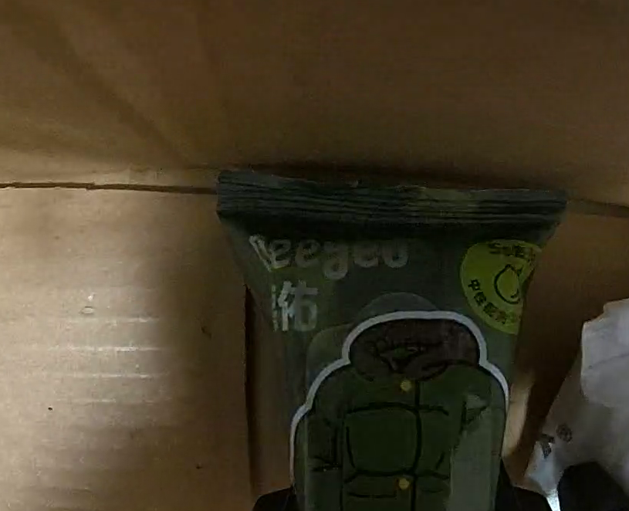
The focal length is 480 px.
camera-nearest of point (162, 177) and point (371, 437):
Point (371, 437).
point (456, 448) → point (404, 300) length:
3 centimeters.
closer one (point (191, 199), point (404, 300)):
Point (404, 300).
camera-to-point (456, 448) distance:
8 centimeters.
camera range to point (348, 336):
8 centimeters.
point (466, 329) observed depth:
8 centimeters.
